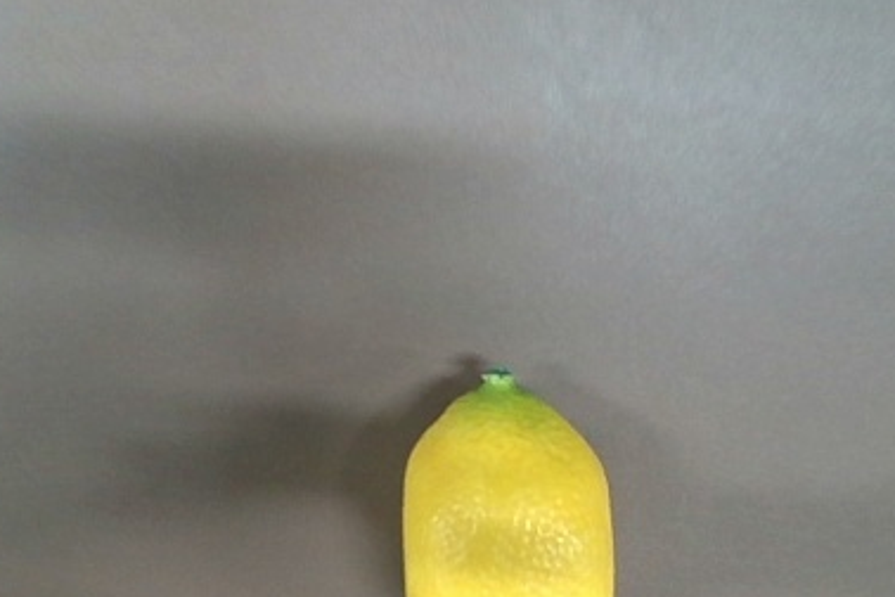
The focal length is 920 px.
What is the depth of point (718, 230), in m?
0.268
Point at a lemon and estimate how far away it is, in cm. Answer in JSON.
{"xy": [505, 489], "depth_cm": 23.1}
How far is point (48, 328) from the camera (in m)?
0.283
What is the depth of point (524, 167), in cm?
26.7
